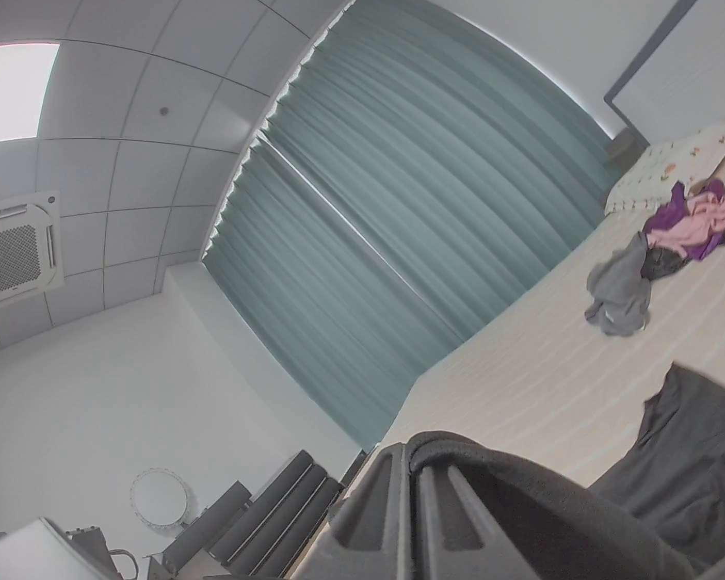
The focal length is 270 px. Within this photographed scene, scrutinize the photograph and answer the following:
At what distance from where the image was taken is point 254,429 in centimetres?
240.0

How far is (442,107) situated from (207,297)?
9.374 ft

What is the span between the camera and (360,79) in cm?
176.3

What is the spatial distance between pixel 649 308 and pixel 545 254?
1.260 metres

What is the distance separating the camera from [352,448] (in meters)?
2.549

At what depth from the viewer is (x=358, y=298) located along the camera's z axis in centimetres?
217.0

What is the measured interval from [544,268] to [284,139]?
2303 mm

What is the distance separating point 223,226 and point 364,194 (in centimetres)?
172.0

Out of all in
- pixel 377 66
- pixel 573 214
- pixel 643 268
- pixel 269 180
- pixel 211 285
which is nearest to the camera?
pixel 643 268

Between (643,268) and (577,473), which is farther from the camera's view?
(643,268)

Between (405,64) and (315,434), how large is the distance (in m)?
3.254

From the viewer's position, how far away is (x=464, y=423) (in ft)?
2.278

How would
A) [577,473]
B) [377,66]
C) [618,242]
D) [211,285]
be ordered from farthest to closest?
[211,285] → [377,66] → [618,242] → [577,473]

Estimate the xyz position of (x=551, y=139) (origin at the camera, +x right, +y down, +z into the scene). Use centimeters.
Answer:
(114.4, -97.9, 129.8)

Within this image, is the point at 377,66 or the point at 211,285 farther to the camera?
the point at 211,285

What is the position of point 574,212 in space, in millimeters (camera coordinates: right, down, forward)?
(1305, -516, 1333)

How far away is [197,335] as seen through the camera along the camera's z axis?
2618mm

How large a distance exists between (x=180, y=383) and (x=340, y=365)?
5.297 ft

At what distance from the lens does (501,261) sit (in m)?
1.616

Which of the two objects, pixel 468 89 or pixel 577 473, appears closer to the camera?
pixel 577 473

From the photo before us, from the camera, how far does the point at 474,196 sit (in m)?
1.607

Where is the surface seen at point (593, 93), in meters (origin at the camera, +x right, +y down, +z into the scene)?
(1.212, -1.137, 0.946)

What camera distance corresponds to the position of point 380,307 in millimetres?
2100
